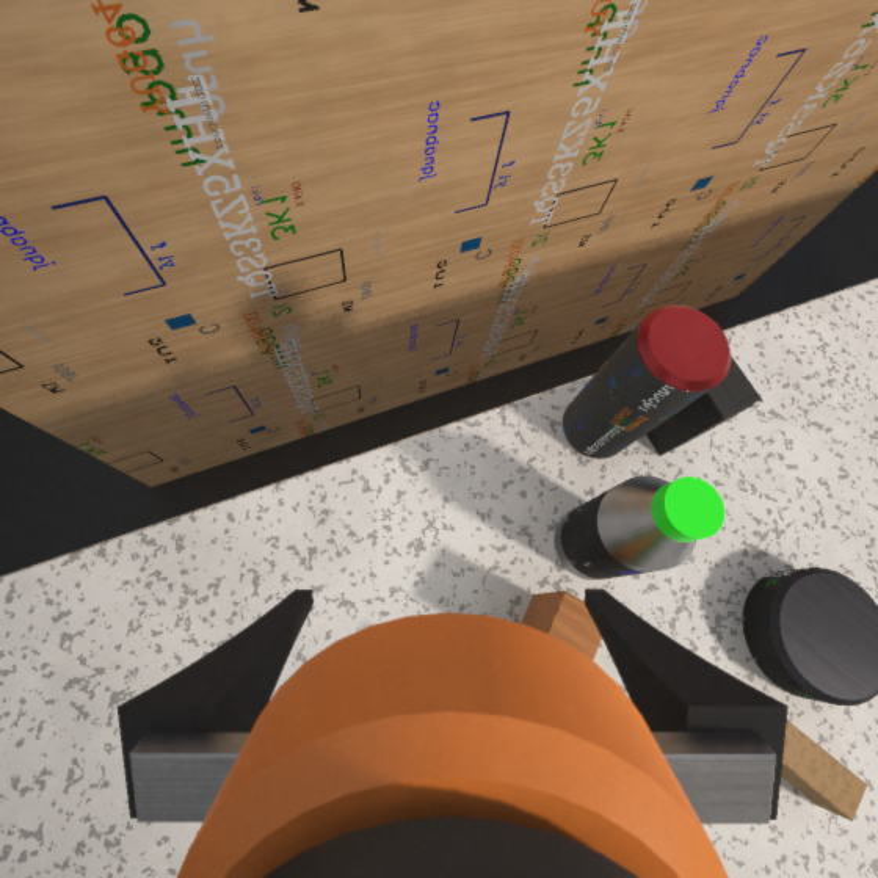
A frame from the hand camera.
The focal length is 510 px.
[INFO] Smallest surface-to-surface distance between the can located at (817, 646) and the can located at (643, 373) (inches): 5
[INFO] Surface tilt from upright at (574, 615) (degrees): 90
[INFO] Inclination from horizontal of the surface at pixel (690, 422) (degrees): 90
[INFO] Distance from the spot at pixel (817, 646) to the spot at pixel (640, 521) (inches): 7
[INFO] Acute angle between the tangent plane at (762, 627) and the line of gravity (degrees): 1
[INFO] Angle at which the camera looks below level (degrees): 70
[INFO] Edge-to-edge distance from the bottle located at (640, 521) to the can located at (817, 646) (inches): 4
